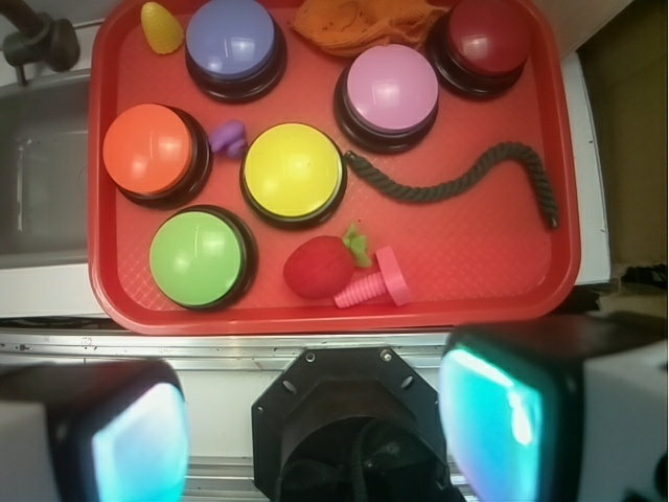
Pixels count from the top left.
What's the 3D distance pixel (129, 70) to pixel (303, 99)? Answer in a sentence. A straight line from pixel (129, 70) to pixel (303, 99) would be 16.2cm long.
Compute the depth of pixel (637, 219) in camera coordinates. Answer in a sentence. As far as I can tell, pixel (637, 219) is 27.7cm from the camera.
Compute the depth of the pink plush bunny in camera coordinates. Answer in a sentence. I can't answer that: there isn't a pink plush bunny in the photo.
